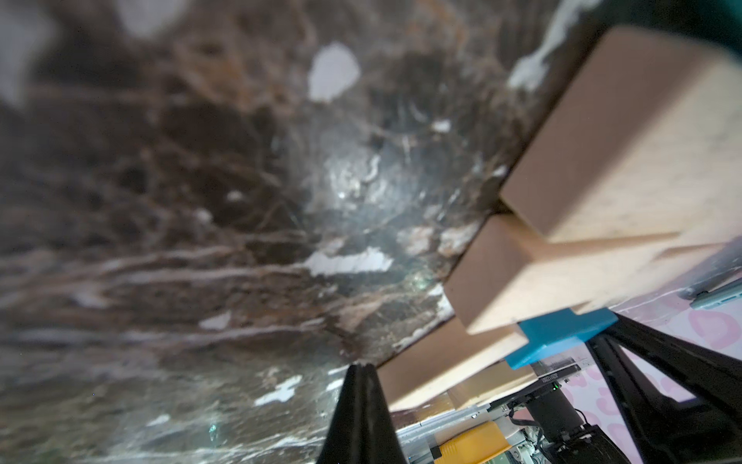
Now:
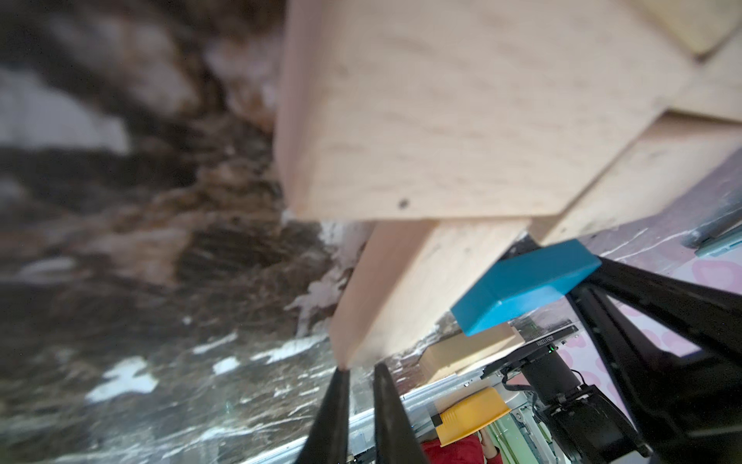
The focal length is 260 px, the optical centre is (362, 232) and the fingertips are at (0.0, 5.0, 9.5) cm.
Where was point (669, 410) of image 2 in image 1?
[670, 445]
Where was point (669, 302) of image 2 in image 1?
[670, 356]
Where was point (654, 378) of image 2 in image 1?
[657, 418]
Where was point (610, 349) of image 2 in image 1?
[621, 391]
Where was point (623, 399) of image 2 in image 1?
[631, 434]
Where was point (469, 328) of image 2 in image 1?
[514, 364]
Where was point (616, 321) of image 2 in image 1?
[626, 367]
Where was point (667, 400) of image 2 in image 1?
[668, 437]
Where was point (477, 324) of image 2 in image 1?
[522, 361]
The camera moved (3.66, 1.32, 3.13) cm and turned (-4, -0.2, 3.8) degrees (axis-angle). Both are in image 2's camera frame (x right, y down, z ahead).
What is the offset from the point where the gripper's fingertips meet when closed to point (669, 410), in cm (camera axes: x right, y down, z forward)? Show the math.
Match in image 1: (670, 445)
Lens distortion: small, but non-square pixels can throw off triangulation
Depth by eye ≈ 10.4 cm
Right of the camera ≈ 12.4 cm
Down from the camera ≈ 6.7 cm
From the fingertips = (right, down, depth) − fingertips = (12.4, 6.7, 10.4) − (0.0, 5.0, 9.5) = (12.4, 1.7, 0.9) cm
Would closing now pinch that exact spot? no
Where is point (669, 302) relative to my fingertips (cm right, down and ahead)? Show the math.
Match in image 1: (670, 356)
Lens distortion: small, but non-square pixels can throw off triangulation
Depth by eye ≈ 11.0 cm
Right of the camera ≈ 13.0 cm
Down from the camera ≈ 2.8 cm
From the fingertips = (right, down, depth) − fingertips = (13.0, 2.8, 11.0) − (0.0, 5.0, 9.5) = (13.0, -2.2, 1.5) cm
Would closing now pinch that exact spot? no
